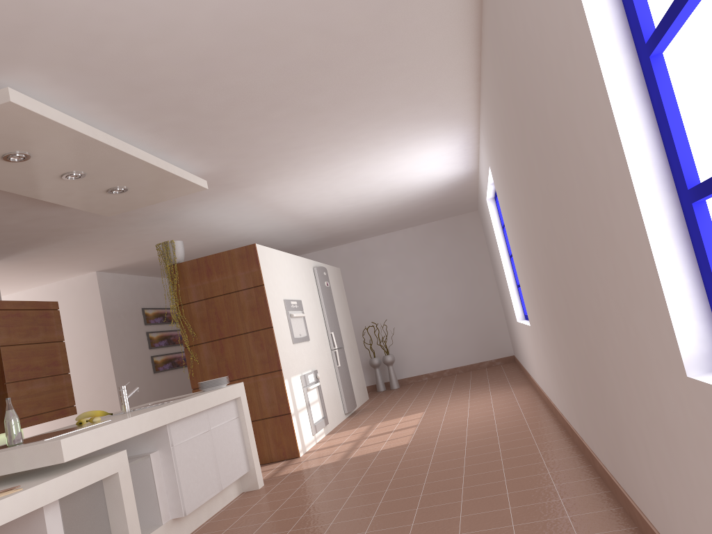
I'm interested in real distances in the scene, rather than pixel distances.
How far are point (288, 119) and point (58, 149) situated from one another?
1.48 metres

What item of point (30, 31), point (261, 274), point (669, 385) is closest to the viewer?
point (669, 385)

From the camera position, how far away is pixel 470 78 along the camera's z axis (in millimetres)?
4233

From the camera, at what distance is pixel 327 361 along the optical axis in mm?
7309

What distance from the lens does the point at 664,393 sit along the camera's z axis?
157cm

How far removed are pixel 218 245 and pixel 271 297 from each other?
2.54m

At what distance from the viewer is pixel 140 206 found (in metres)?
5.01

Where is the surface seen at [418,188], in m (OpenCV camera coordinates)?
(0.75, -0.94, 7.36)

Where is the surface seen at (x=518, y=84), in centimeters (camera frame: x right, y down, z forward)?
(71, -80, 270)

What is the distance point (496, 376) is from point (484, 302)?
1.86 m

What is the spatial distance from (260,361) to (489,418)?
2.11 m

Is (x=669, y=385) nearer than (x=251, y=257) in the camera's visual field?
Yes

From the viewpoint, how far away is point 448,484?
357 cm

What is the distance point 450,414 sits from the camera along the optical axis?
20.0ft

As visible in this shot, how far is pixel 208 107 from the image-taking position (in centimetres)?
375

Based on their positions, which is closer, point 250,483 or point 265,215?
point 250,483

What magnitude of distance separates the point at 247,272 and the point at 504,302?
435 cm

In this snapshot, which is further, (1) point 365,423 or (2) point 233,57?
(1) point 365,423

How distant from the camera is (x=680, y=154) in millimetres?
1332

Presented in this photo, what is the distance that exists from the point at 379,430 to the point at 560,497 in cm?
329

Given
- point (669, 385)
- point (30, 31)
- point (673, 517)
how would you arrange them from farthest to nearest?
point (30, 31) → point (673, 517) → point (669, 385)

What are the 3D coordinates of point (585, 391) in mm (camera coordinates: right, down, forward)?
(1095, 591, 2938)

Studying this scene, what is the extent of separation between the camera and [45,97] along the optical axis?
318 cm
